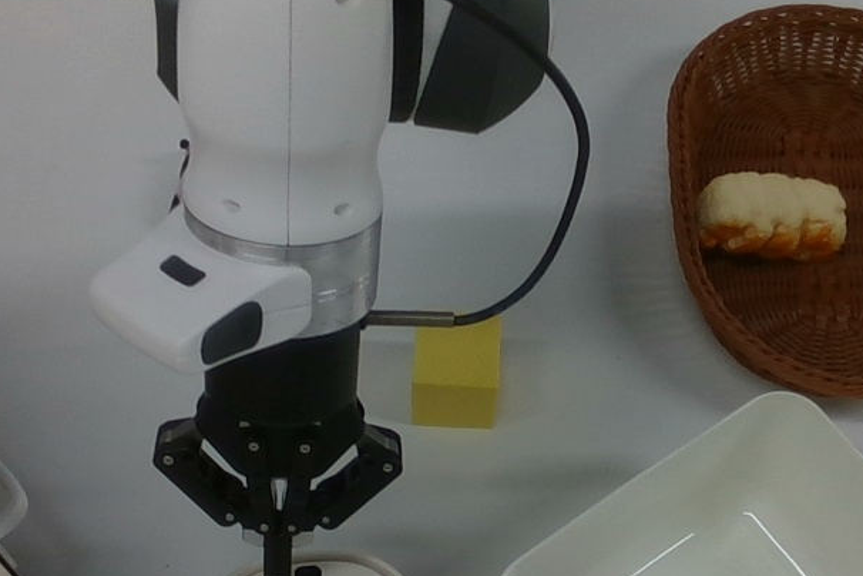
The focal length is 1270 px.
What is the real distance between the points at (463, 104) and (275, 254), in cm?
12.9
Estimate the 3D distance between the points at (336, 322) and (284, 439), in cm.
9.2
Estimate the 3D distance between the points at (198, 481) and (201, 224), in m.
0.157
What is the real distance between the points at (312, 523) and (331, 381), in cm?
11.1
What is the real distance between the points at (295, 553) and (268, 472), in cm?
6.2
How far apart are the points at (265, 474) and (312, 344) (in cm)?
9.1
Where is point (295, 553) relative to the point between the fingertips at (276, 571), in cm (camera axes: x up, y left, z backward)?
1.1, -1.2, 1.7
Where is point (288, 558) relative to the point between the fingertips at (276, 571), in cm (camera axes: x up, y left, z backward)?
0.9, -0.9, 2.1
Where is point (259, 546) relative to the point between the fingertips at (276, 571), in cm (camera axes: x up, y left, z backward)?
1.5, 0.6, 2.1
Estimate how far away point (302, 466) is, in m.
0.637
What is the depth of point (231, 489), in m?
0.673
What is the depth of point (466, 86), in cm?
58.3
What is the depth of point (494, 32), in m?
0.569
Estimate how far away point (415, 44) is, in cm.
56.8
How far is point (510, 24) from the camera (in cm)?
56.6
